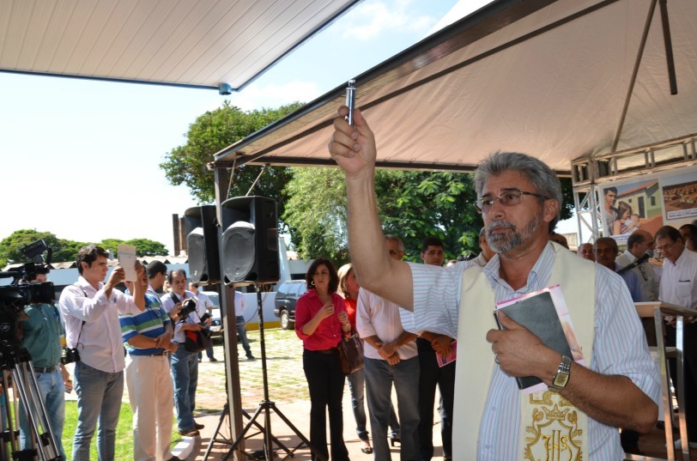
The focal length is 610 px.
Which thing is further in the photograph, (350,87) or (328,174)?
(328,174)

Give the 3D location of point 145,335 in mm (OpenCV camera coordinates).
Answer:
(-1978, 1021, 5992)

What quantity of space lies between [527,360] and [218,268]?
16.8 ft

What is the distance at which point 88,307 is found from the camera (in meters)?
5.21

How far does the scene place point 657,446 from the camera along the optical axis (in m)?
5.87

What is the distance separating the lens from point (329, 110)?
4.61 meters

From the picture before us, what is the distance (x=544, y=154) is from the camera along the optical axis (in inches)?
370

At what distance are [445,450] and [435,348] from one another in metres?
1.14

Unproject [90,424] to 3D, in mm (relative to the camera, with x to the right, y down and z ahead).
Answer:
(-2177, 1639, 5212)

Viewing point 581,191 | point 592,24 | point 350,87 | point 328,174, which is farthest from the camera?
point 328,174

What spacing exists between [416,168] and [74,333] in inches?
190

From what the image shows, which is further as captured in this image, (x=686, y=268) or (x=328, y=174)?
(x=328, y=174)

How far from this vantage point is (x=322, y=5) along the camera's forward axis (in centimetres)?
708

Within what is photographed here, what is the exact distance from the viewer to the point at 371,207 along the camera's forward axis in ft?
6.31

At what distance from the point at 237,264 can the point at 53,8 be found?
3.31 meters

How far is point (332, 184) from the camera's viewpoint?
29132 millimetres

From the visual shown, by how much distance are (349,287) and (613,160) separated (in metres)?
5.44

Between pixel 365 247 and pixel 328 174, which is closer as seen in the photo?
pixel 365 247

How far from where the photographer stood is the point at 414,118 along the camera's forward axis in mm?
6402

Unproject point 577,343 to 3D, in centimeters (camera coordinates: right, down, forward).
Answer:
(70, 35, 185)

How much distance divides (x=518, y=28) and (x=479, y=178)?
318cm

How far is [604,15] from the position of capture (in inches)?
215

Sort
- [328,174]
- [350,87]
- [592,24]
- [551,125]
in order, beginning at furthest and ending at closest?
[328,174], [551,125], [592,24], [350,87]
